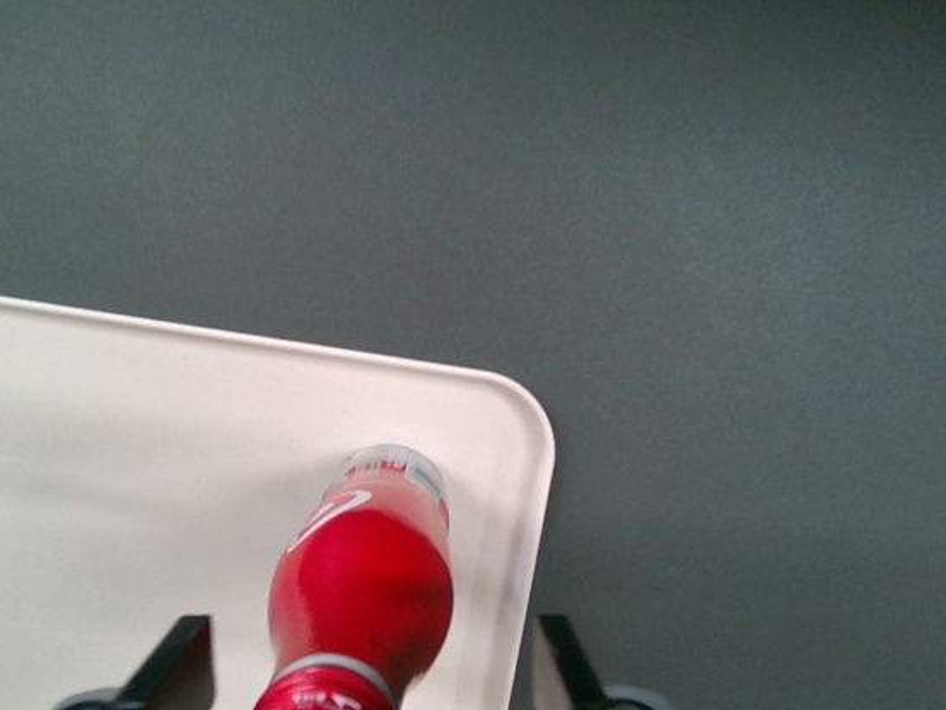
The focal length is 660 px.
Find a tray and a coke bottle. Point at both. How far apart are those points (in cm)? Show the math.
Tray: at (41, 480), depth ≈ 29.8 cm
Coke bottle: at (354, 634), depth ≈ 14.1 cm
Offset across the image ≈ 15.6 cm
Depth offset = 29.8 − 14.1 = 15.7 cm
Total distance = √(offset across the image² + depth offset²) = √(15.6² + 15.7²) = 22.1 cm
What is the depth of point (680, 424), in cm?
29.5
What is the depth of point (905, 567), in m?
0.30
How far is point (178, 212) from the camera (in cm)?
28.6
